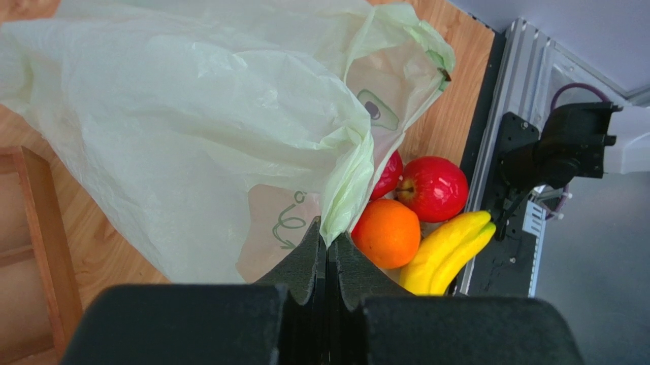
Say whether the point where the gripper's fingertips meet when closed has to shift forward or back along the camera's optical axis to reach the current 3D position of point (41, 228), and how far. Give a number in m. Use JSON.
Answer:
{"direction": "forward", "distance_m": 0.122}

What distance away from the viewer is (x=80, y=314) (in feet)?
0.976

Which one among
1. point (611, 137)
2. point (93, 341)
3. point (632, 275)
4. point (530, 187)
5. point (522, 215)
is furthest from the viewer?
point (632, 275)

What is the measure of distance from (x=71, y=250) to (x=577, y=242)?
26.44 inches

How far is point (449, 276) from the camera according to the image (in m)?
0.384

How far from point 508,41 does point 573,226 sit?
34.5 cm

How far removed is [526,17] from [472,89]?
0.219 m

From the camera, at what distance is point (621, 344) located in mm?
497

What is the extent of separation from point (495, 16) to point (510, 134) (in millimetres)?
262

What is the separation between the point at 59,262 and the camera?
0.285 metres

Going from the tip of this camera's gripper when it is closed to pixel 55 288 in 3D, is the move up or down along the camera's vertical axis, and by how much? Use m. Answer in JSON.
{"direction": "down", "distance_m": 0.065}

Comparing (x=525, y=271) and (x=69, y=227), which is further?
(x=525, y=271)

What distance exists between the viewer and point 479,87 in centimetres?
53.3

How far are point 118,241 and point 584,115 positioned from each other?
1.704 ft

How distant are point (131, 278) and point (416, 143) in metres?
0.381

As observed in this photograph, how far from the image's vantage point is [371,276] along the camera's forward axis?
0.085 meters

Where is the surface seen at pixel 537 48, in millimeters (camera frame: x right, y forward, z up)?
(381, 600, 253)

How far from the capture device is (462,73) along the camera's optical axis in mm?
527

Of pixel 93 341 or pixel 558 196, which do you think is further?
pixel 558 196

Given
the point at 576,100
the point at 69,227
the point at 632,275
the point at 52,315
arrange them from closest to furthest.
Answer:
the point at 52,315
the point at 69,227
the point at 632,275
the point at 576,100

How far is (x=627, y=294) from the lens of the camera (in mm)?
525

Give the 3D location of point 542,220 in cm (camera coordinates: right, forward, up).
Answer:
(32.9, 50.5, -5.4)

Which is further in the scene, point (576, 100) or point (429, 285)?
point (576, 100)

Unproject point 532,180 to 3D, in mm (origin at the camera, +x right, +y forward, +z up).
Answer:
(276, 444, 7)

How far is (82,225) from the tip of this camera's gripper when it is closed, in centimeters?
29.6

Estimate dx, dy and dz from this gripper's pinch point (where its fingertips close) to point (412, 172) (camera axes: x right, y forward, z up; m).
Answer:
(0.098, 0.238, 0.034)

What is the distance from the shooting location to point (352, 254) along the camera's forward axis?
101mm
